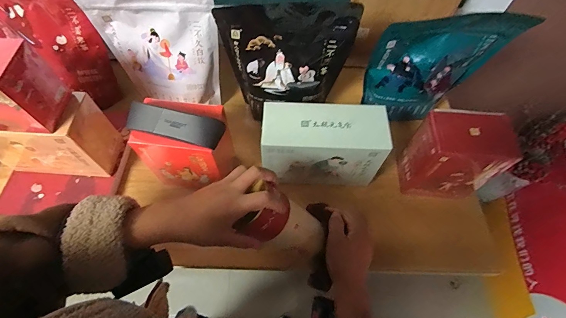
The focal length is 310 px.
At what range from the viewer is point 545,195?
1.155 m

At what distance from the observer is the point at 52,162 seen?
536mm

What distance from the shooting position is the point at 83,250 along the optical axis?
1.040 feet

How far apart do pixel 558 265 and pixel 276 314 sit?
100.9 cm

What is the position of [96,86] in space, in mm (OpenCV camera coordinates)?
(-396, -154, 637)

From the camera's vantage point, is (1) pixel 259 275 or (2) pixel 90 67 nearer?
(2) pixel 90 67

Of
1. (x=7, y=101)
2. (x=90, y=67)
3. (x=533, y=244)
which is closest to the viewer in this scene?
(x=7, y=101)

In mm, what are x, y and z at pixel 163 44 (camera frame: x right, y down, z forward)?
(-218, -210, 552)

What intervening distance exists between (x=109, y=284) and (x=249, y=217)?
0.560ft

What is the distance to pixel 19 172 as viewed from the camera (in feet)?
1.879

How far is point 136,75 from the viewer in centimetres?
61.1

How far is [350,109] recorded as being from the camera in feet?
1.706

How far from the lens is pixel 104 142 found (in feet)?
1.825

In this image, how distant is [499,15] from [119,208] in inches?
23.15

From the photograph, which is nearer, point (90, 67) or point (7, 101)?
point (7, 101)

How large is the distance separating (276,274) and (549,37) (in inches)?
48.26

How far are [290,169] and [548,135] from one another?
104.6 centimetres

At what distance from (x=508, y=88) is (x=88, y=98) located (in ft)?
3.901

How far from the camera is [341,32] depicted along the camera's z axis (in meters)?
0.488

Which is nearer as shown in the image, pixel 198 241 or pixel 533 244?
pixel 198 241

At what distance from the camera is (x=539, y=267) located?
3.796 feet

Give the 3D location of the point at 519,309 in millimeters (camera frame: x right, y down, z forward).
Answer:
(899, 575, 1231)

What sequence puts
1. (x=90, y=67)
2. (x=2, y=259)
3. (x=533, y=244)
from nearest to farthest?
1. (x=2, y=259)
2. (x=90, y=67)
3. (x=533, y=244)
